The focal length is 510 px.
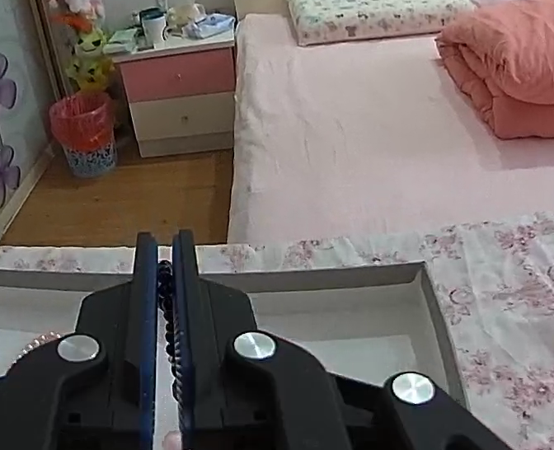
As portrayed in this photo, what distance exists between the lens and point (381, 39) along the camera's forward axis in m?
1.602

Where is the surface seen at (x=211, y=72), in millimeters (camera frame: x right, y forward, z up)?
(-237, 1811, 564)

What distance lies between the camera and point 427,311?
28.0 cm

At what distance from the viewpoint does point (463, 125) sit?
3.662 feet

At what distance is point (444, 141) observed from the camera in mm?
1073

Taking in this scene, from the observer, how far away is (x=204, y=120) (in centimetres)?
192.5

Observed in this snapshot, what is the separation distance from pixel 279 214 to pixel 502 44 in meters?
0.602

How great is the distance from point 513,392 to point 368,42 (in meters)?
1.511

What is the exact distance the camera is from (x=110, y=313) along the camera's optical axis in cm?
9.4

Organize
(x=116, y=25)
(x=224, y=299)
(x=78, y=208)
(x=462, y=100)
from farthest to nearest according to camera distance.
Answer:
(x=116, y=25) → (x=78, y=208) → (x=462, y=100) → (x=224, y=299)

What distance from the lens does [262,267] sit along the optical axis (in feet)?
1.158

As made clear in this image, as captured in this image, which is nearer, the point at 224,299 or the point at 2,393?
the point at 2,393

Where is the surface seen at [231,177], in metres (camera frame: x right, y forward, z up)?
(-0.167, 1.853, 0.173)

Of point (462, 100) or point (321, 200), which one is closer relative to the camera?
point (321, 200)

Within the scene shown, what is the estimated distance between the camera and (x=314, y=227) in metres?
0.893

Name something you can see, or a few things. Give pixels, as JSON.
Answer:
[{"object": "dark bead string", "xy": [164, 310]}]

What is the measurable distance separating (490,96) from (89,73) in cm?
154.8

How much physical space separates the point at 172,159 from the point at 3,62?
2.558 ft
